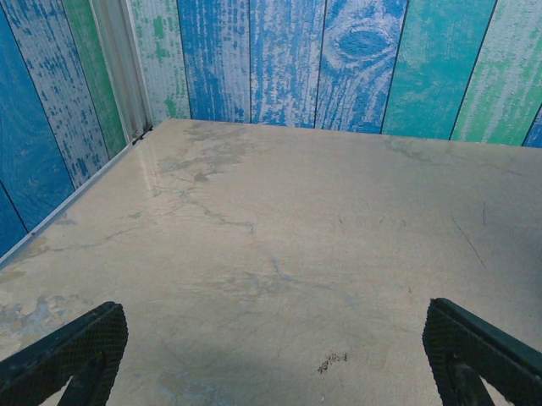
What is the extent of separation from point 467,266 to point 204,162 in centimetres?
28.6

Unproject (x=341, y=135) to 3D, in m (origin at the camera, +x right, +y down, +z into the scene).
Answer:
(0.094, -0.092, 0.450)

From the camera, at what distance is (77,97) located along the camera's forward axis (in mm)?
403

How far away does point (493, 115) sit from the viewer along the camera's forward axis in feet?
1.425

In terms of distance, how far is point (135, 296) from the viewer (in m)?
0.237

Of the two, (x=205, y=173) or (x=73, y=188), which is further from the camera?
(x=73, y=188)

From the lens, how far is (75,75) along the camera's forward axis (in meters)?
0.396

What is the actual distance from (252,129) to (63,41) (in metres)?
0.243

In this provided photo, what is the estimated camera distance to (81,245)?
0.911 ft

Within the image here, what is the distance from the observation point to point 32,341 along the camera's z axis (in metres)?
0.209

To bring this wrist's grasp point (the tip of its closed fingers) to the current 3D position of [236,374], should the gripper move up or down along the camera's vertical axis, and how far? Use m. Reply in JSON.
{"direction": "down", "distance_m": 0.068}

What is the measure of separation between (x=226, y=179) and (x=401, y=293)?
0.687 feet

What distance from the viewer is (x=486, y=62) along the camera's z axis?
0.402m

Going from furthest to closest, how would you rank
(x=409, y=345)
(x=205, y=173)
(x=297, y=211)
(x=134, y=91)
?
(x=134, y=91) > (x=205, y=173) > (x=297, y=211) > (x=409, y=345)

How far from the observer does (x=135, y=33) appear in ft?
1.477

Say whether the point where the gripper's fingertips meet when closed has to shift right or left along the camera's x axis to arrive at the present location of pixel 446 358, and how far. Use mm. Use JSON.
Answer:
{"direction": "right", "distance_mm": 44}

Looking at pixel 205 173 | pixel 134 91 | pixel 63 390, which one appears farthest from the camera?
pixel 134 91

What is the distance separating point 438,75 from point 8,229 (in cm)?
52.4

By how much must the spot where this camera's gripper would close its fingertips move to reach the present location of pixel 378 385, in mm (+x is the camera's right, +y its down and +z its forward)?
(61, 72, 94)

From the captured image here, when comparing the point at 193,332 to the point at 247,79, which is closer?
the point at 193,332

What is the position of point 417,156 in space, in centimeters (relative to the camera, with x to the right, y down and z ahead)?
(17.8, -5.7, 40.6)

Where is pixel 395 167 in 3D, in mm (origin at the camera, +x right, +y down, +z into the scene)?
(145, -43, 387)

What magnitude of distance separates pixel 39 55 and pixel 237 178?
24.4 centimetres

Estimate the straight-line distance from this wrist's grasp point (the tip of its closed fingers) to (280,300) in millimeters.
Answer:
145

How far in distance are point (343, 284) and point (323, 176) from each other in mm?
151

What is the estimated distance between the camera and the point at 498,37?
38.6cm

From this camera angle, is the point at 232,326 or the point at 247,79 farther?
the point at 247,79
